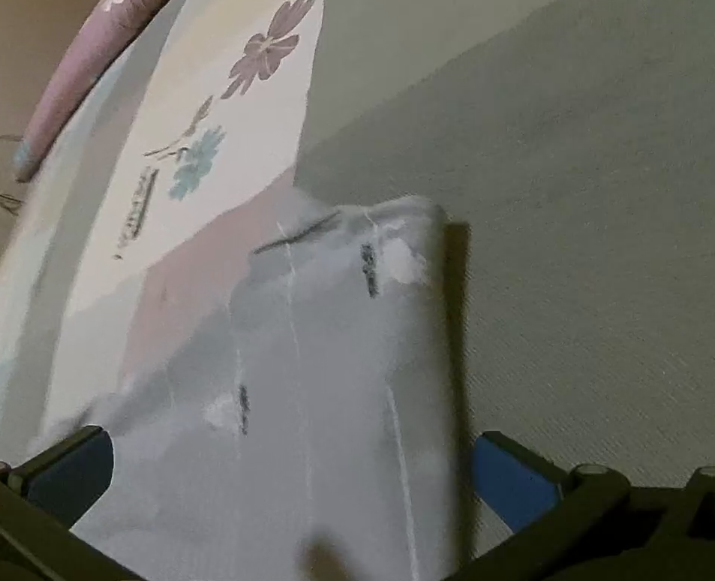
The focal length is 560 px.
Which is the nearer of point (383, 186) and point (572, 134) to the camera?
point (572, 134)

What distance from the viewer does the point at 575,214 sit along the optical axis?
15.3 centimetres

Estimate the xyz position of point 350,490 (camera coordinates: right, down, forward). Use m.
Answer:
(-0.001, 0.062, 0.166)

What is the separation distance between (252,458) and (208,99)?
0.349m

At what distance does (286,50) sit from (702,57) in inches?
11.57

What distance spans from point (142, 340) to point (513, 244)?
0.265 meters

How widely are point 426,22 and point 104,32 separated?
0.978 m

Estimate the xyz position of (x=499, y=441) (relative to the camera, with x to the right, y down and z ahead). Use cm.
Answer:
(3.4, 3.5, 12.7)

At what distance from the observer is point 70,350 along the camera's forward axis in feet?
1.488

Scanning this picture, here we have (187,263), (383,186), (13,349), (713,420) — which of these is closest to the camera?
(713,420)

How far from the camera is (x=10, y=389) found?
59.5cm

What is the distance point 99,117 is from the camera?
0.827m

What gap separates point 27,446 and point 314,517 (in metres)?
0.427

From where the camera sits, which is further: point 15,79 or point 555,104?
point 15,79

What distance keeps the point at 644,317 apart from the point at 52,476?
0.455 feet

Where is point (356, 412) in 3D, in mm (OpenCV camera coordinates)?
(0, 38, 173)

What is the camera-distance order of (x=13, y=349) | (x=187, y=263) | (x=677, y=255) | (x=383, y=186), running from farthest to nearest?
(x=13, y=349) → (x=187, y=263) → (x=383, y=186) → (x=677, y=255)

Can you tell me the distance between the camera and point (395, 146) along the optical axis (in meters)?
0.232

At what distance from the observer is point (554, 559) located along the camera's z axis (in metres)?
0.066

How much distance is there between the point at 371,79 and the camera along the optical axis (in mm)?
269

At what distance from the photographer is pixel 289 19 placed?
39.3cm

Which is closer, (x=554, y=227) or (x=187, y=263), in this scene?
(x=554, y=227)

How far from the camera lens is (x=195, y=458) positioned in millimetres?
228
